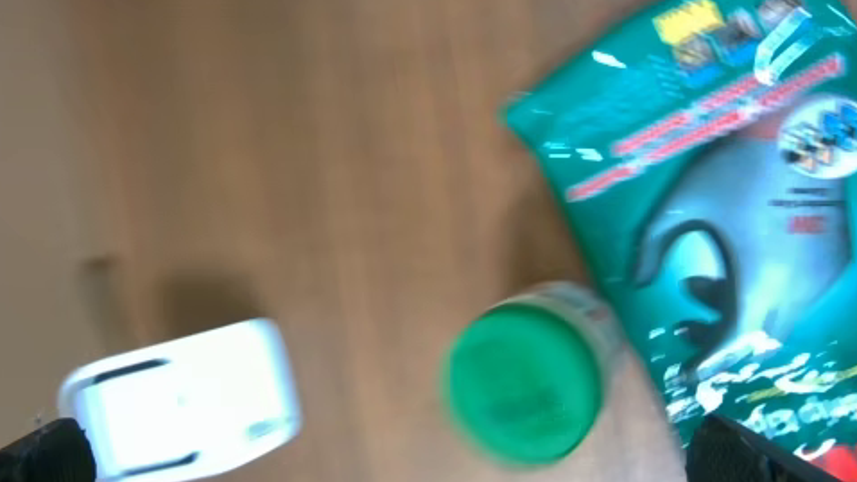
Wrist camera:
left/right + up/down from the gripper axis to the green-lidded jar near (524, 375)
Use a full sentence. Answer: The in-plane displacement from the gripper axis to the green-lidded jar near (524, 375) amounts to 5.2 cm to the right and 7.6 cm down.
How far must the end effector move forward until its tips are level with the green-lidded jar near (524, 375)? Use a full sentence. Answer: The fingertips would draw level with the green-lidded jar near (524, 375) after a forward move of 11.3 cm.
